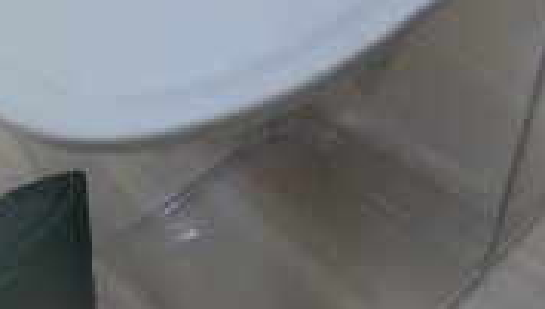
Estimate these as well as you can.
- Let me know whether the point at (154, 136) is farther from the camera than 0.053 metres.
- Yep.
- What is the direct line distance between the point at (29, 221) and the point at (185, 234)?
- 0.130 metres.
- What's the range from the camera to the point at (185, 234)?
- 0.209 metres.
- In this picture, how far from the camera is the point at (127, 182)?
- 0.227 metres.
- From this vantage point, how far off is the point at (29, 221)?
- 0.080 metres.
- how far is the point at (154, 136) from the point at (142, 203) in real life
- 0.140 metres.
